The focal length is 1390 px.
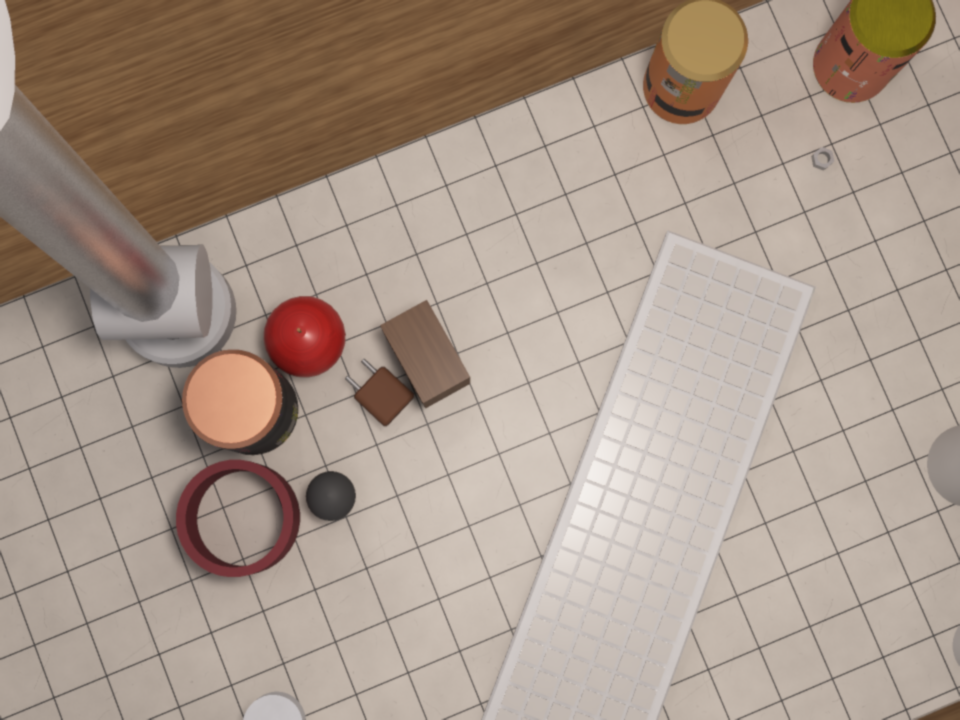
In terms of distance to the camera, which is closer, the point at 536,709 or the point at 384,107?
the point at 536,709

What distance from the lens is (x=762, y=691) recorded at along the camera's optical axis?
1.11m

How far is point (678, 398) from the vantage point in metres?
1.12

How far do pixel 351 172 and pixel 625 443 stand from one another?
320mm

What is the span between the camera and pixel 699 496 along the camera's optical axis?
1112 millimetres

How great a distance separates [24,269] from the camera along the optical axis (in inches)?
80.21

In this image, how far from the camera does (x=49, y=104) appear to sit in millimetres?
2067

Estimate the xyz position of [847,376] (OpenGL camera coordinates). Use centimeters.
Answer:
(30.3, -1.4, -114.1)

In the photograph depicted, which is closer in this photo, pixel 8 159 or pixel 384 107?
pixel 8 159

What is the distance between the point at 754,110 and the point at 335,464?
1.505ft

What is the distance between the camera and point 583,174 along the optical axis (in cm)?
115.9

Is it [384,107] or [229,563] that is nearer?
[229,563]

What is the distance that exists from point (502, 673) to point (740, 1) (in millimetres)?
1326

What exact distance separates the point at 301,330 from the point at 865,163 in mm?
491

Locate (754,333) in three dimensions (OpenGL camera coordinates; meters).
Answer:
(0.223, 0.022, -1.128)

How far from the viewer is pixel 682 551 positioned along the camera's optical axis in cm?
111.0

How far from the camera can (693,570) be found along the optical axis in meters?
1.10
